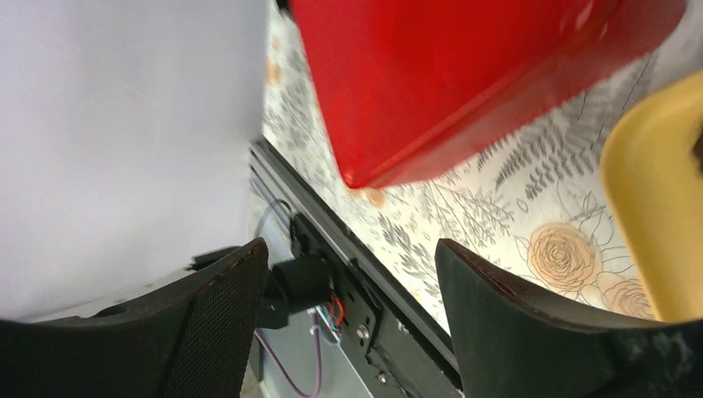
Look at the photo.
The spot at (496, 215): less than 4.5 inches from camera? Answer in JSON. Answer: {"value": false}
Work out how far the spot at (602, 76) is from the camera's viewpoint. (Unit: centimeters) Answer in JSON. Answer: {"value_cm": 16.5}
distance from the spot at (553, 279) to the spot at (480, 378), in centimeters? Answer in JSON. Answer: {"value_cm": 13.2}
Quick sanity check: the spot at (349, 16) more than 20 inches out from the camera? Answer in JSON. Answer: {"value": false}
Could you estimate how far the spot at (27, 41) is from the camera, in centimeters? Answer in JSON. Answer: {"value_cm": 41.8}
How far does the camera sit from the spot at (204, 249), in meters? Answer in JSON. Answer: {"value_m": 0.696}
